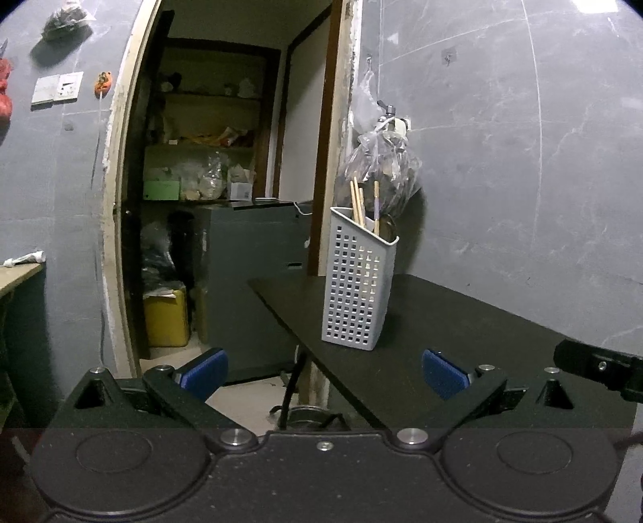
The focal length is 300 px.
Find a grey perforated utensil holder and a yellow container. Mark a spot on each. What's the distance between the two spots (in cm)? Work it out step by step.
Grey perforated utensil holder: at (359, 281), depth ~ 36.7 cm
Yellow container: at (166, 317), depth ~ 156.1 cm
Difference in the image plane ~ 97.5 cm
Depth difference = 156.1 - 36.7 = 119.4 cm
Distance = sqrt(difference in the image plane**2 + depth difference**2) = sqrt(97.5**2 + 119.4**2) = 154.2 cm
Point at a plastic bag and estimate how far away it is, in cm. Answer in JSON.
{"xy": [382, 169], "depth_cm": 70.1}
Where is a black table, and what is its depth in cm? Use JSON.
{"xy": [461, 342], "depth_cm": 42.7}
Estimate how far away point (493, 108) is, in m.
0.562
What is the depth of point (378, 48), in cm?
88.6
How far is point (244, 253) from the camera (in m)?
1.267
